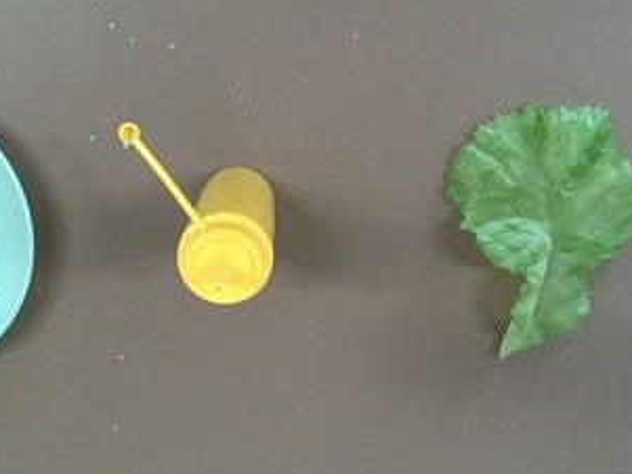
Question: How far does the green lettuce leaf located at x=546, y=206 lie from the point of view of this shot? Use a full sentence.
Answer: The green lettuce leaf located at x=546, y=206 has a depth from the camera of 53 cm.

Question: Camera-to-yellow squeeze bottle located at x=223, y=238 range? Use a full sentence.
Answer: The range from the camera to the yellow squeeze bottle located at x=223, y=238 is 39 cm.

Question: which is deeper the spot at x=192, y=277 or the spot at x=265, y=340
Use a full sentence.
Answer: Ranking the spot at x=192, y=277 and the spot at x=265, y=340 by depth, the farther comes out as the spot at x=265, y=340.

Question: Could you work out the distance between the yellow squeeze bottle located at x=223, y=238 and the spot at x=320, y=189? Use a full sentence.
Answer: The segment joining the yellow squeeze bottle located at x=223, y=238 and the spot at x=320, y=189 has a length of 16 cm.

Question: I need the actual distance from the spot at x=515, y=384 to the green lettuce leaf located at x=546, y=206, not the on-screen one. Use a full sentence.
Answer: The real-world distance between the spot at x=515, y=384 and the green lettuce leaf located at x=546, y=206 is approximately 13 cm.

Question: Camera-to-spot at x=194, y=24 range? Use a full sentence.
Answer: The camera is separated from the spot at x=194, y=24 by 51 cm.

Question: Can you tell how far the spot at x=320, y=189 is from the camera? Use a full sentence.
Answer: Seen from the camera, the spot at x=320, y=189 lies at a depth of 54 cm.

